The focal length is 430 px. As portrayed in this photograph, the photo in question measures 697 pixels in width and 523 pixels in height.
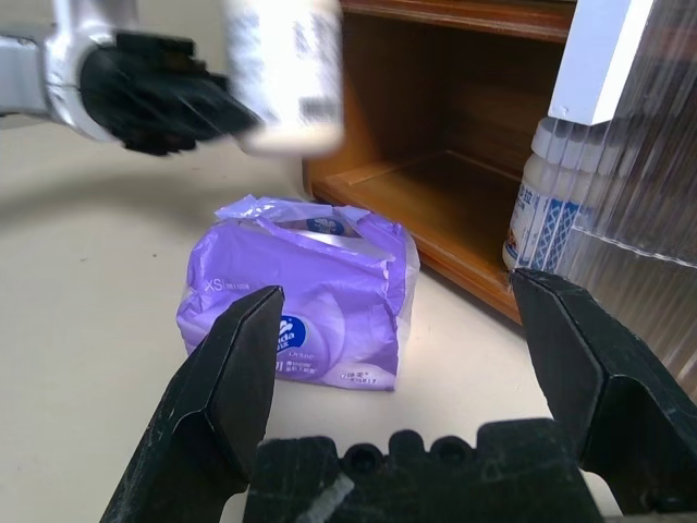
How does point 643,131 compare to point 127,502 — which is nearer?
point 127,502

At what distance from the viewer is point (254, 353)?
8.8cm

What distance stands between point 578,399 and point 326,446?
0.147 feet

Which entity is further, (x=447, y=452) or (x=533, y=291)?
(x=533, y=291)

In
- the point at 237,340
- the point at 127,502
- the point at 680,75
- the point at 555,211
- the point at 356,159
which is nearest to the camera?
the point at 127,502

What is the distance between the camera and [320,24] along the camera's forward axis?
7.34 inches

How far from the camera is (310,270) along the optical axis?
0.605 feet

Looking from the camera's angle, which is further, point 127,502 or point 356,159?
point 356,159

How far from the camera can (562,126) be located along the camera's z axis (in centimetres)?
19.4

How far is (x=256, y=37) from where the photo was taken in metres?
0.181

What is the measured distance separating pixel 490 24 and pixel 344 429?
0.204 metres

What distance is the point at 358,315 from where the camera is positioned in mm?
177

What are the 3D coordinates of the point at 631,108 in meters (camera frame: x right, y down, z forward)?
(0.115, -0.060, 0.170)

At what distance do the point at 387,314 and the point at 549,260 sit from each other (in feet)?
0.330

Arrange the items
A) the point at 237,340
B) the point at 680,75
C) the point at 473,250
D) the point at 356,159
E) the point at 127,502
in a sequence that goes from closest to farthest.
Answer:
the point at 127,502 → the point at 237,340 → the point at 680,75 → the point at 473,250 → the point at 356,159

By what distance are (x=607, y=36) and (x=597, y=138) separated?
0.046m

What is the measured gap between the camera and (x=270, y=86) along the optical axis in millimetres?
184

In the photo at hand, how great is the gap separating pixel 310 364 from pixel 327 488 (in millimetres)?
129

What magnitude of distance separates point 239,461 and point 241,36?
6.79 inches

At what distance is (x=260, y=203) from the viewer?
22.5 centimetres

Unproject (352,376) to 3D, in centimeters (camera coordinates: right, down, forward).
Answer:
(0.4, 5.3, 19.1)

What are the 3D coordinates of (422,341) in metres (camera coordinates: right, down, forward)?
(0.045, 0.048, 0.245)

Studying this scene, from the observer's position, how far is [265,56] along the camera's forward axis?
0.182 metres
